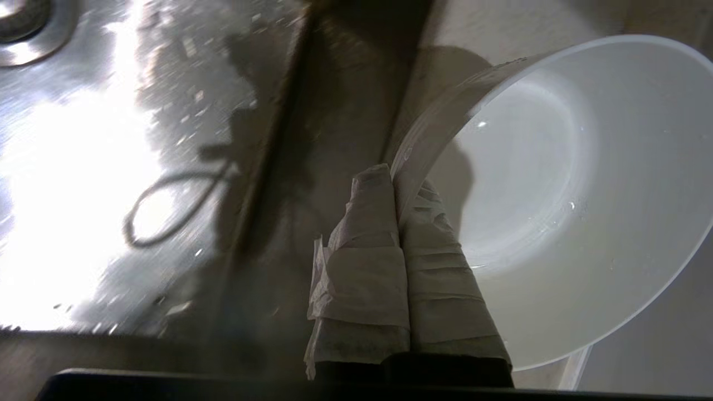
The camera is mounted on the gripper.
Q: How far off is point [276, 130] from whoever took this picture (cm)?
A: 38.4 cm
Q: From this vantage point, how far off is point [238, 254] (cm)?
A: 38.1 cm
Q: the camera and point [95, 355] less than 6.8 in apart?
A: no
